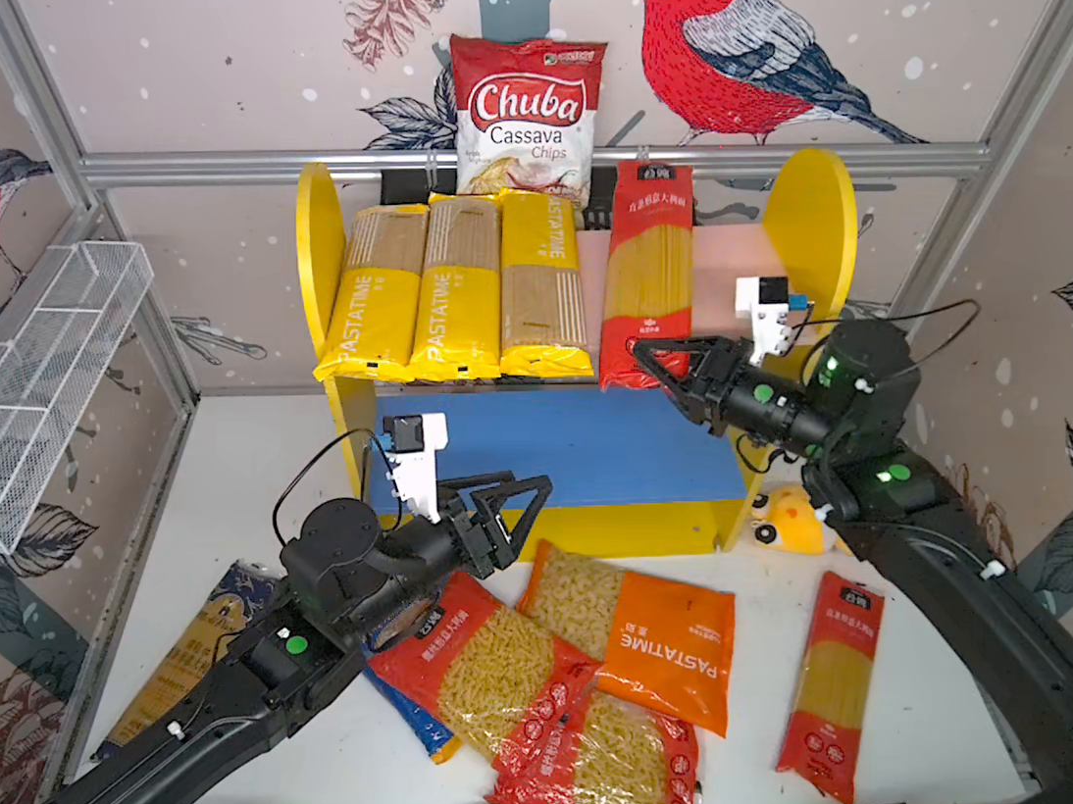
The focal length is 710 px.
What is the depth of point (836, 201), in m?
0.657
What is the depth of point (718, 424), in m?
0.649
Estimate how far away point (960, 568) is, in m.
0.492
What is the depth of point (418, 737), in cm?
84.2
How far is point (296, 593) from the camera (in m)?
0.542
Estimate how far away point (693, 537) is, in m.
1.027
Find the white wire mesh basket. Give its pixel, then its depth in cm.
(68, 339), 87.0 cm
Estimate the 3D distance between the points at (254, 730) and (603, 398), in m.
0.399
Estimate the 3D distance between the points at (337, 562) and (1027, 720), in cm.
45.4
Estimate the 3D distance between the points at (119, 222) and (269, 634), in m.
0.761
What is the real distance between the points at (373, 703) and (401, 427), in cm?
45.6
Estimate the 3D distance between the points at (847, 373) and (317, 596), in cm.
42.2
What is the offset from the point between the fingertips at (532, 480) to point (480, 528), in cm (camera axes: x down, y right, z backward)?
3.5, -4.6, 7.4
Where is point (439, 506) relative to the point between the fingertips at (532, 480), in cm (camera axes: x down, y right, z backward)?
1.8, -8.0, 5.9
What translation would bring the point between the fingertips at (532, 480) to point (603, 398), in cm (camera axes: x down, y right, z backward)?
-7.6, 6.7, -1.3
